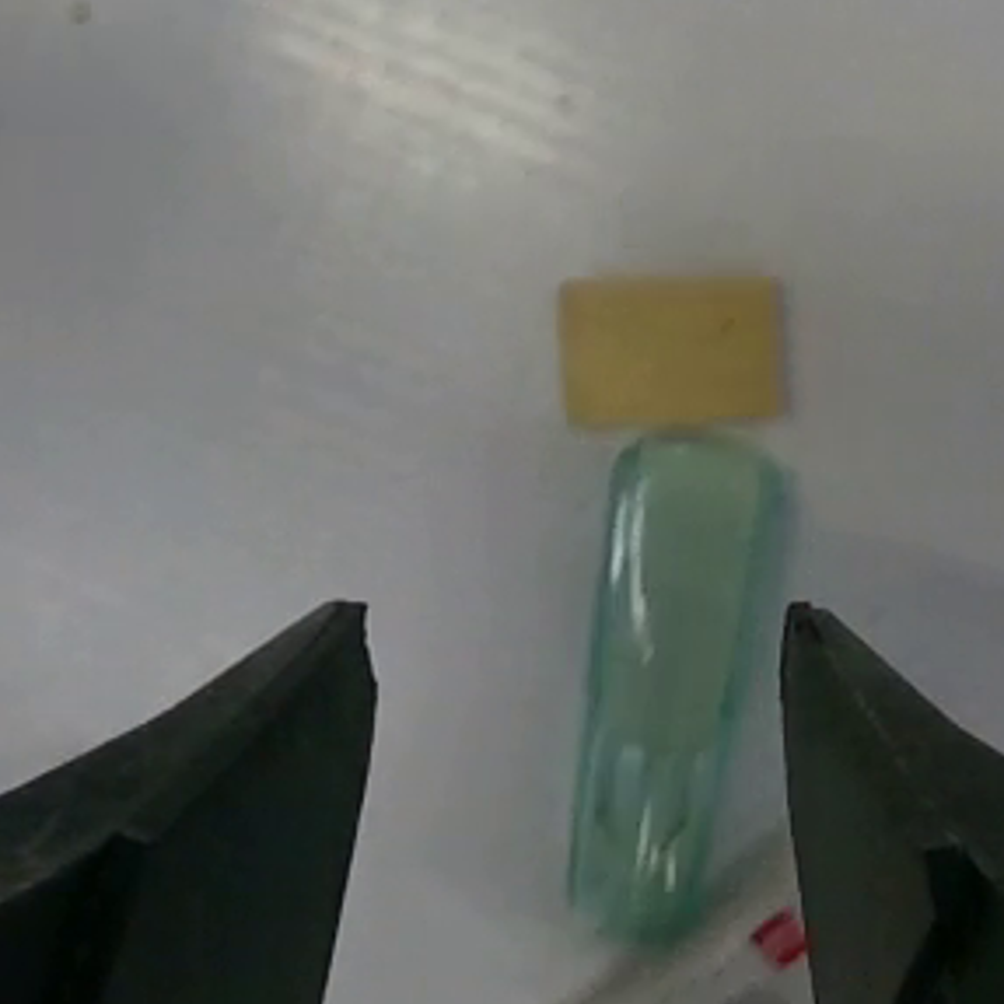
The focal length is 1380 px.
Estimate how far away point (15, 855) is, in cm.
8.0
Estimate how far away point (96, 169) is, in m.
0.216
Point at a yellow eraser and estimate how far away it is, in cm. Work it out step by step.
Pixel: (659, 351)
Edges: (561, 351), (781, 351)
Span in the image = 781 - 561 = 220 px
True span ≈ 3.3 cm
Depth = focal length · true span / span in the image = 1380 · 3.3 / 220 = 20.7 cm
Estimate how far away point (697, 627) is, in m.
0.213
